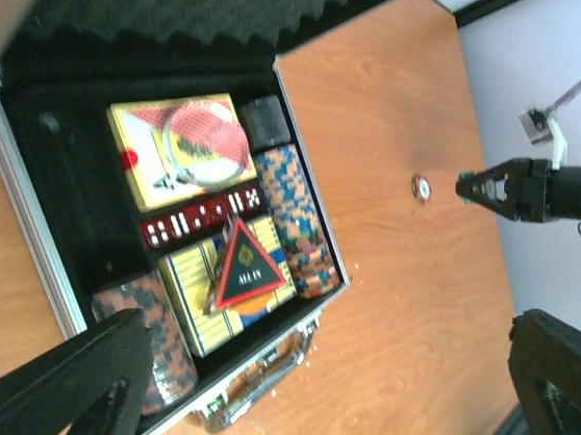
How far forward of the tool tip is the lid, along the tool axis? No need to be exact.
About 150 millimetres

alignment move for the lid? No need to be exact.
Left by 102 millimetres / up by 71 millimetres

